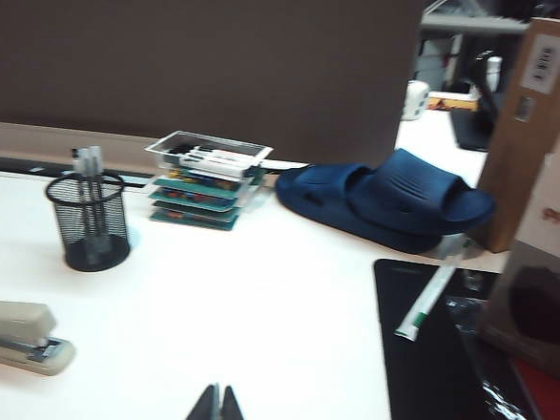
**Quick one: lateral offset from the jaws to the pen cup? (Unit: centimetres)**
Taken left-right from the claw, the pen cup is located 19.5 centimeters left.

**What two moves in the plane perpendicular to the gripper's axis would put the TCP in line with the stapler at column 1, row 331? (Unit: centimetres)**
The alignment correction needed for the stapler at column 1, row 331 in the gripper's frame is 23.4 centimeters left and 20.9 centimeters down.

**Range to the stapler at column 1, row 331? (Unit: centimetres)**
Along the camera's viewing axis, the stapler at column 1, row 331 is 40.1 centimeters out.

